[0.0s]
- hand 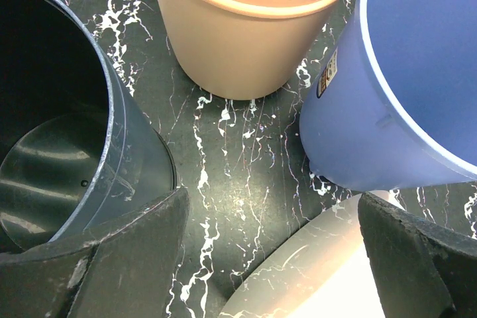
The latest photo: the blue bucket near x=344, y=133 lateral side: right
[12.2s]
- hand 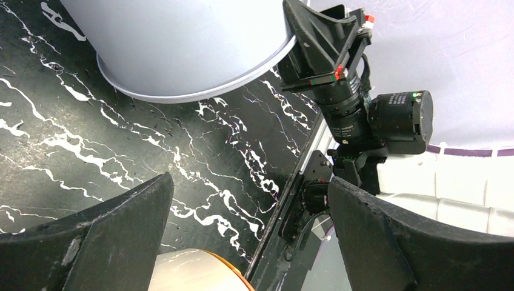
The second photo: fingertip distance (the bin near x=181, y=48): 12.3 cm
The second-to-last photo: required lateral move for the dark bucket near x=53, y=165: left
